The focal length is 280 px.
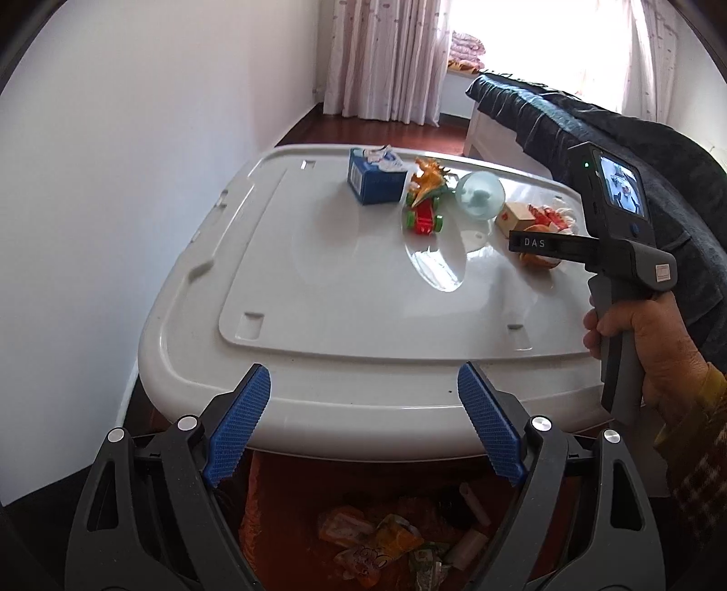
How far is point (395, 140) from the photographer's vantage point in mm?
1446

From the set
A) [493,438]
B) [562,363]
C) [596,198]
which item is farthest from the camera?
[562,363]

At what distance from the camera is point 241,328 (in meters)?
0.204

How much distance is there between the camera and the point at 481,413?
86 mm

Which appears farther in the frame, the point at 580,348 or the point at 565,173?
the point at 565,173

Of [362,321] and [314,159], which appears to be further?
[314,159]

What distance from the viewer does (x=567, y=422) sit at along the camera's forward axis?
0.544ft

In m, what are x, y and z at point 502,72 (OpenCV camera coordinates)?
(0.616, -1.006, 0.845)

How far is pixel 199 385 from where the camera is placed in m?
0.165

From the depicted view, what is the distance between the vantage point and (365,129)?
60.50 inches

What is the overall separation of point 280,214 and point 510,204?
0.285 metres

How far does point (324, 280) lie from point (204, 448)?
0.192 m

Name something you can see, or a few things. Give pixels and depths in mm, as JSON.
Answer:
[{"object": "reddish bin", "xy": [268, 491], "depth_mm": 203}]

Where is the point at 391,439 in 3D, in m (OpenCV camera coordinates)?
(0.017, 0.091, 0.161)

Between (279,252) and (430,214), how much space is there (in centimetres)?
17.2

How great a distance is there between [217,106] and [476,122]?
1.195m

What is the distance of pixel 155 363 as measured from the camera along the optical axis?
16.9cm

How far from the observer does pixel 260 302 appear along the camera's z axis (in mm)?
223
